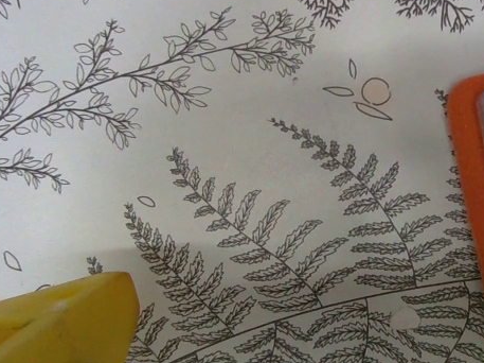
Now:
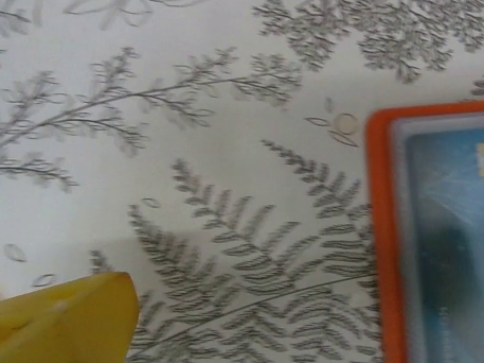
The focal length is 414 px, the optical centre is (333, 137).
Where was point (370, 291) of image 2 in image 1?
[418, 309]
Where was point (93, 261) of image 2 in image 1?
[90, 270]
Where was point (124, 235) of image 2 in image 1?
[120, 239]
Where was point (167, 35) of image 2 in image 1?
[154, 1]
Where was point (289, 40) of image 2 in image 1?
out of view
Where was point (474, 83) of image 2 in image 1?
out of view
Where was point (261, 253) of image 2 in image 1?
[276, 259]
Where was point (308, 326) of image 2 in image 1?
[340, 352]
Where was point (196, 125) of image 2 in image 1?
[192, 107]
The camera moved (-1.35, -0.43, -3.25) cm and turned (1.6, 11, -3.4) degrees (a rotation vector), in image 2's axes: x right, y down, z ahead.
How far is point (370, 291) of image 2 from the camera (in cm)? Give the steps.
Same point in image 1: (418, 309)
Lens distortion: small
Corrected for the turn = (418, 309) rotated by (-1.6, -11, 3.4) degrees = (327, 322)
Disparity in x = 327 - 370 = -43 px
Pixels from centre = 327 - 333 = -6 px
Depth = (focal length * move right - pixels from centre * move ahead) / disparity = (414 * (-1.35) - (-6) * (-3.25)) / (-43) = (-558.9 - 19.5) / (-43) = -578.4 / (-43) = 13.5 cm
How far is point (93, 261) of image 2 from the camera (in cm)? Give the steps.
Same point in image 1: (90, 270)
Lens distortion: small
Corrected for the turn = (90, 270) rotated by (-1.6, -11, 3.4) degrees = (-45, 285)
Disparity in x = -45 - 93 = -138 px
Pixels from centre = -45 - 333 = -378 px
Depth = (focal length * move right - pixels from centre * move ahead) / disparity = (414 * (-1.35) - (-378) * (-3.25)) / (-138) = (-558.9 - 1228.5) / (-138) = -1787.4 / (-138) = 13.0 cm
